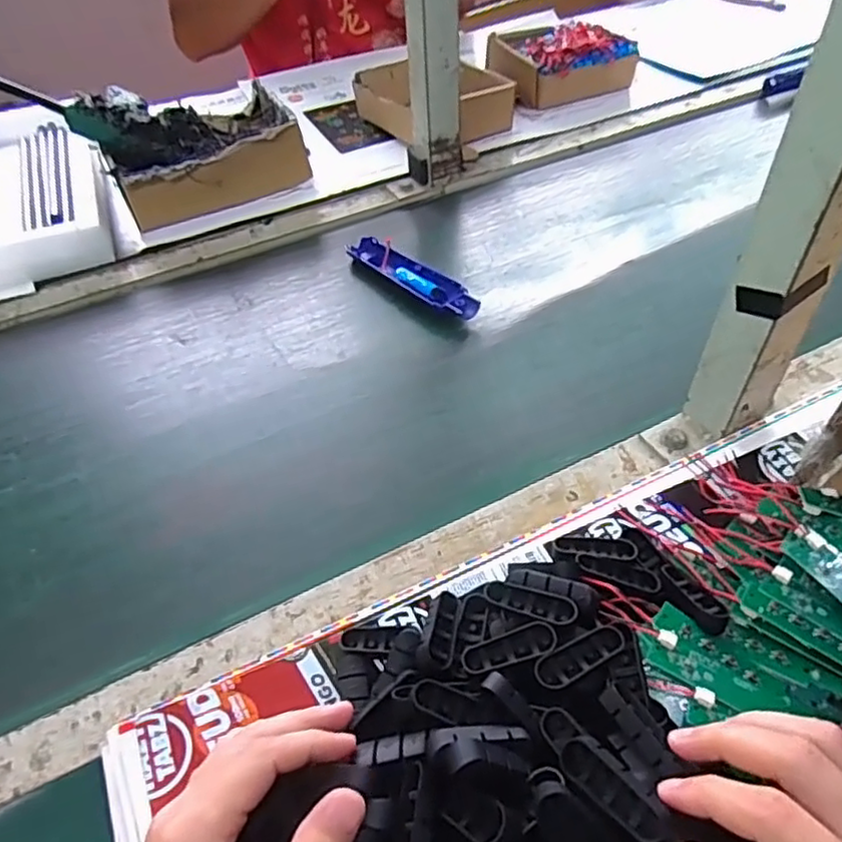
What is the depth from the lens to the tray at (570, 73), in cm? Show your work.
Edges: (486, 69), (637, 46)
Actual size across the line of sight ≈ 21.7 cm
Size in pixels = √((637 - 486)² + (69 - 46)²) = 153 px
Focal length ≈ 650 px
Depth = focal length · actual size / size in pixels = 650 · 21.7 / 153 = 92.2 cm
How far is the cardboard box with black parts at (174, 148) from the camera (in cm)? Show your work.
Edges: (66, 108), (311, 176)
Actual size across the line of sight ≈ 29.1 cm
Size in pixels = √((311 - 66)² + (176 - 108)²) = 254 px
Depth = focal length · actual size / size in pixels = 650 · 29.1 / 254 = 74.5 cm
